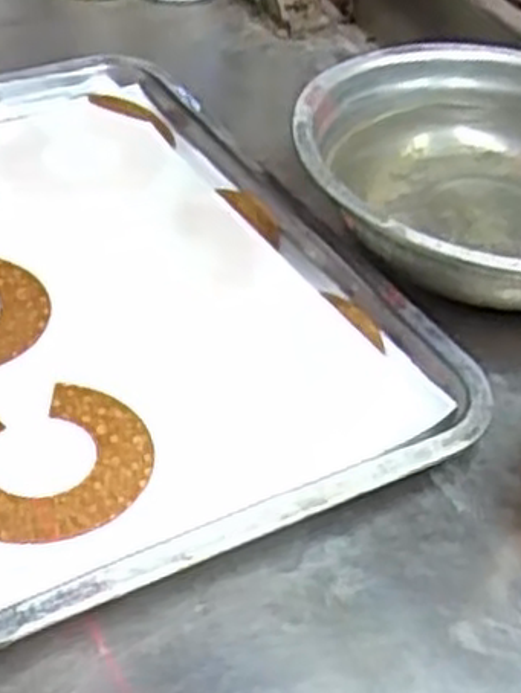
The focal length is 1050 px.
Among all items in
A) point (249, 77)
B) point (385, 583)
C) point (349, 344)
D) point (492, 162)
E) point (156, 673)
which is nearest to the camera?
point (156, 673)

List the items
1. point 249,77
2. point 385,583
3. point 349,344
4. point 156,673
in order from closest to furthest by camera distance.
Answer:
point 156,673 < point 385,583 < point 349,344 < point 249,77

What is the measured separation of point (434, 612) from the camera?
37.1 centimetres

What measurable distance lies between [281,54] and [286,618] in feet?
1.448

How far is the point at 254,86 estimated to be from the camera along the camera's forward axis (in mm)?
681

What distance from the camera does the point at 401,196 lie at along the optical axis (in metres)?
0.545

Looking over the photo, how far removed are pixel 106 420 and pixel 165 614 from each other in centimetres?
9.4

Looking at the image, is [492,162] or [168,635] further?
[492,162]

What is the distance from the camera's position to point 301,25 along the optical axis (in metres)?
0.723

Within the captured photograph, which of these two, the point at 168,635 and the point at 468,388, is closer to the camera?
the point at 168,635

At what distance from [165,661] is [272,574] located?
0.171 feet

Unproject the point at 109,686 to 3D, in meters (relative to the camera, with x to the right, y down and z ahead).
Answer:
(-0.049, 0.110, 0.336)

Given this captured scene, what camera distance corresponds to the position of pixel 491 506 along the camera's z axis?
412 mm

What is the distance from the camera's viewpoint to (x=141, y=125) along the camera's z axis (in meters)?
0.596

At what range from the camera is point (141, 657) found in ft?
1.132

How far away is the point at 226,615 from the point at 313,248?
214 mm

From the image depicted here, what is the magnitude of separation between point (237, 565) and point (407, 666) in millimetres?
71

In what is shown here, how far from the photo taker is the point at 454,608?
374mm

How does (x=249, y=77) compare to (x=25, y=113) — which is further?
(x=249, y=77)

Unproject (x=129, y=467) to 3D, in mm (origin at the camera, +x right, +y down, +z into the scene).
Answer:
(-50, 47, 402)

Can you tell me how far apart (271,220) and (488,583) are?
230mm

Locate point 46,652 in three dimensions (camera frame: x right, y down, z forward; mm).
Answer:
(-71, 102, 344)

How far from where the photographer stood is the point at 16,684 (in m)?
0.334
